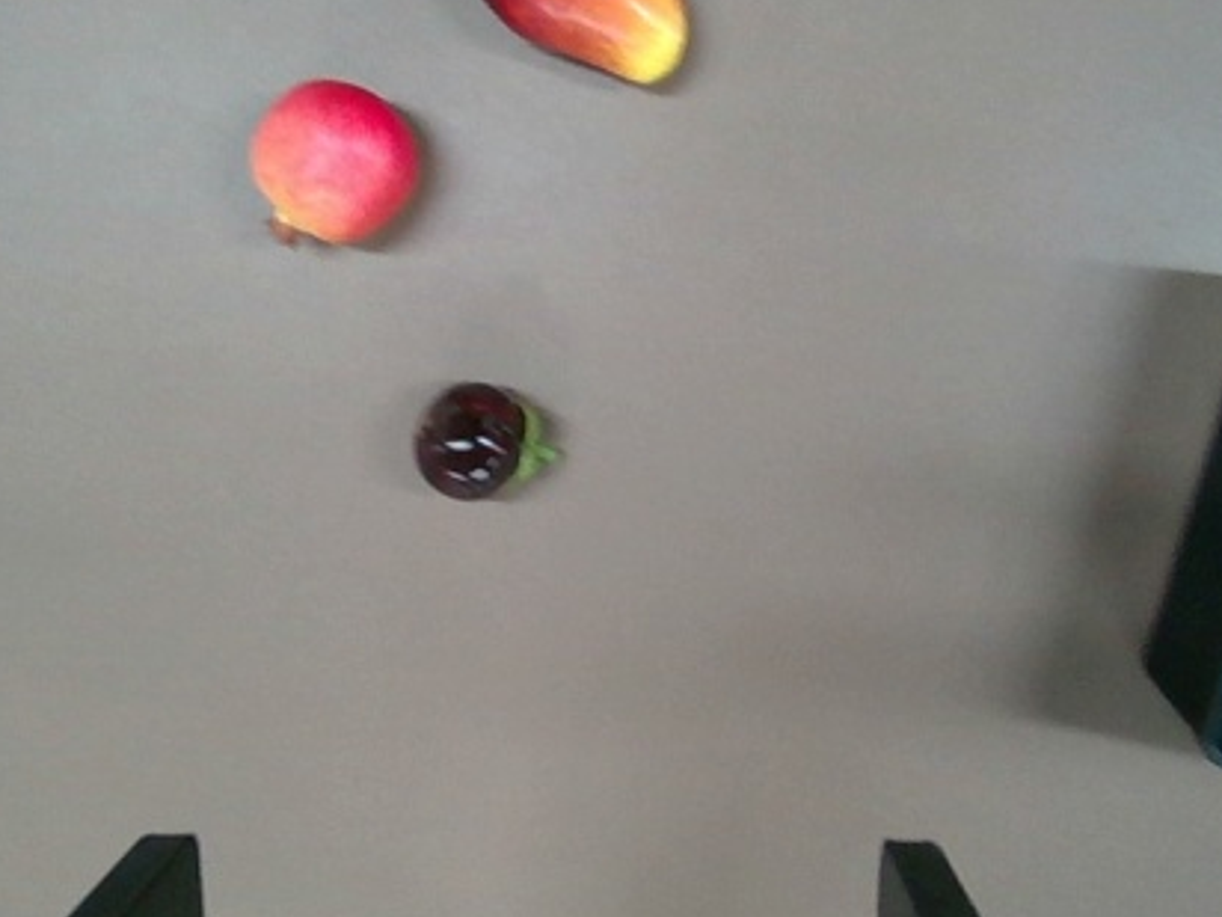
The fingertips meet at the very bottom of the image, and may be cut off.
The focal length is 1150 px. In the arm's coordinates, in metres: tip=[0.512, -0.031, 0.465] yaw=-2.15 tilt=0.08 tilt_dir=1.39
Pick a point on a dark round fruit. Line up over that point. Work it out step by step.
Dark round fruit: at (476, 440)
Spot straight below the gripper: (655, 478)
Error right in the picture ~ -0.088 m
Error up in the picture ~ 0.027 m
Picture right, in the arm's axes = (cos(yaw), sin(yaw)) = (cos(-2.15), sin(-2.15)) = (-0.547, -0.837)
Picture up, in the arm's axes = (-sin(yaw), cos(yaw)) = (0.837, -0.547)
Move = error right * picture right + error up * picture up = -0.088 * (-0.547, -0.837) + 0.027 * (0.837, -0.547) = (0.071, 0.059) m
Goal = tip + move = (0.512, -0.031) + (0.071, 0.059) = (0.583, 0.028) m
Distance to move = sqrt(0.071**2 + 0.059**2) = 0.092 m
Lined up to begin with (within 0.02 m)? 0.092 >= 0.02, so no
